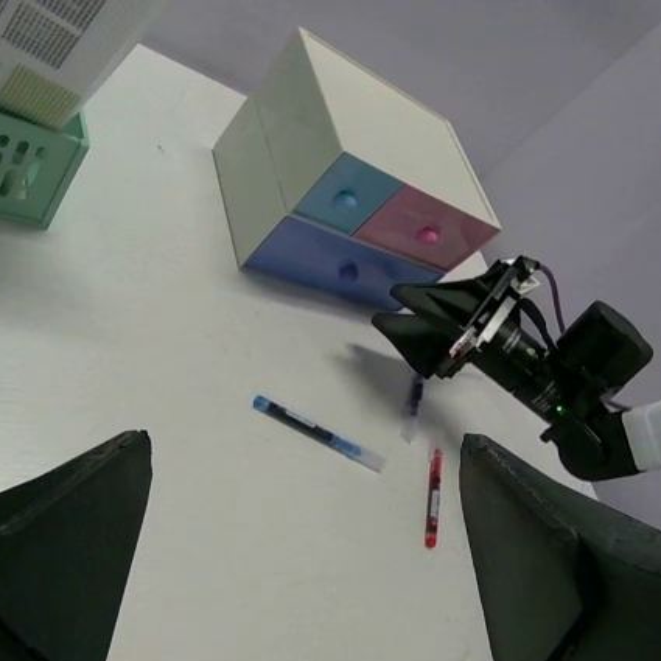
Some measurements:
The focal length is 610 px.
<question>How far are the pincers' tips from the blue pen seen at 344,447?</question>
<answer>40.8 cm.</answer>
